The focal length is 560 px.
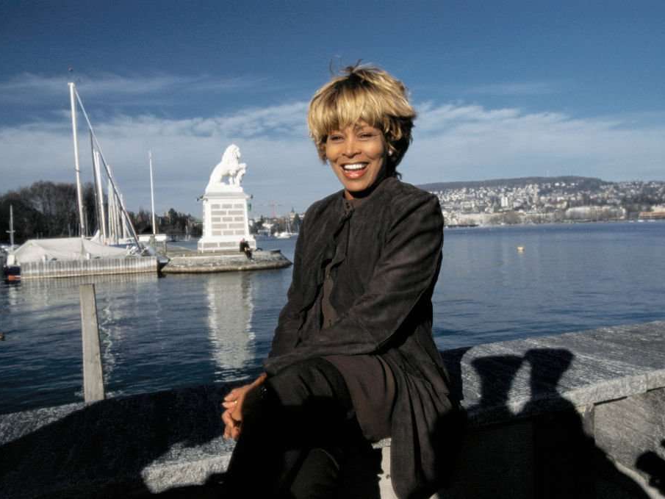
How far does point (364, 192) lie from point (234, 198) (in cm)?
3511

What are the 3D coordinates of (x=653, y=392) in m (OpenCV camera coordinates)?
(1.48, 0.66, 2.56)

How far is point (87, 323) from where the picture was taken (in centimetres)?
649

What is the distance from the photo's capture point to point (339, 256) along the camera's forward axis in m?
2.10

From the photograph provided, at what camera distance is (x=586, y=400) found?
7.41 feet

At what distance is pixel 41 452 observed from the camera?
1824mm

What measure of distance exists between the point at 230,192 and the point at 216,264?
502 centimetres

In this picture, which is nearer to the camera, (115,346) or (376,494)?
(376,494)

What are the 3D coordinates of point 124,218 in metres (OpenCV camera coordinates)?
(-15.71, -2.34, 43.19)

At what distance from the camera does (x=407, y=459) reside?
1680mm

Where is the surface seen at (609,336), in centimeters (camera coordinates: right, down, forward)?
(156, 49, 314)

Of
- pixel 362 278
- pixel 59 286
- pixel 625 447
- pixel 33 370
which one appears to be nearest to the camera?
pixel 362 278

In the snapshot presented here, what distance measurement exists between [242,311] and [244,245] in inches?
677

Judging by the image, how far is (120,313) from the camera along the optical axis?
19513 millimetres

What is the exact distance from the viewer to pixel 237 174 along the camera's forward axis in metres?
37.0

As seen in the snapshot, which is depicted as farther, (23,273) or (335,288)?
(23,273)

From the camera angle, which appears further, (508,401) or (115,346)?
(115,346)

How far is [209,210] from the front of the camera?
36382 millimetres

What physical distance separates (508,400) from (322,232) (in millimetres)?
950

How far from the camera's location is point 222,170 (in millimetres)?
36421

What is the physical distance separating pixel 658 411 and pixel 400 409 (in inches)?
60.9

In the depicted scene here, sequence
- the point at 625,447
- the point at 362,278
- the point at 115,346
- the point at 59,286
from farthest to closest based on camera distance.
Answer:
the point at 59,286 → the point at 115,346 → the point at 625,447 → the point at 362,278

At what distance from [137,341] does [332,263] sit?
13.5 m
